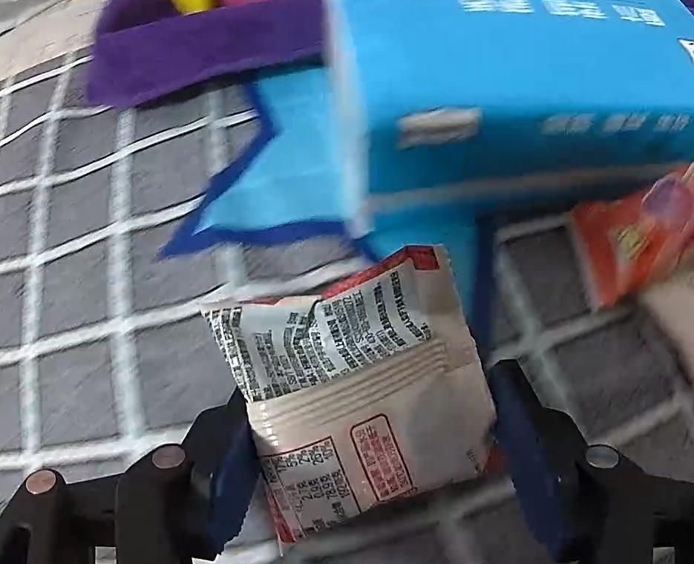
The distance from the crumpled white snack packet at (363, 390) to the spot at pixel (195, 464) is 4cm.
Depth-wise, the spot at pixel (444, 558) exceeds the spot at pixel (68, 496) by 3cm.
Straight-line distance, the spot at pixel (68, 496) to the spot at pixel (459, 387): 9cm.
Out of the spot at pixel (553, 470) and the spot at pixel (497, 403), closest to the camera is the spot at pixel (553, 470).
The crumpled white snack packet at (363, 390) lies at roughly 10cm from the camera.
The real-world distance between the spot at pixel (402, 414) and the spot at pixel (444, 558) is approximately 4cm.
